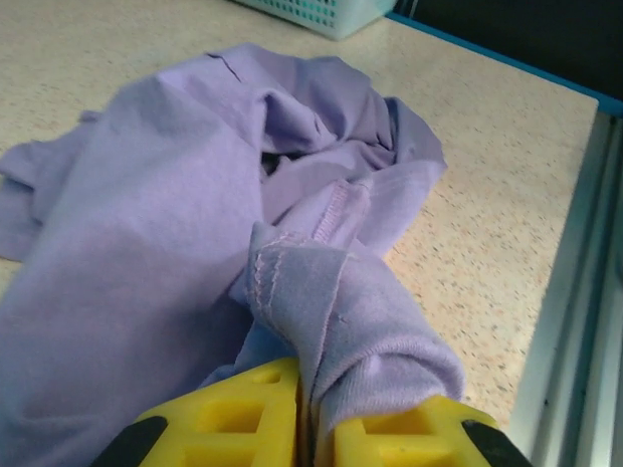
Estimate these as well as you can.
range to point (330, 347): 7.2 centimetres
point (500, 151) z-depth: 39.8 centimetres
3D distance between point (568, 241) and point (377, 348): 32.2 centimetres
point (377, 348) camera depth: 7.0 centimetres
sensor-to-point (568, 241) distance: 32.1 centimetres
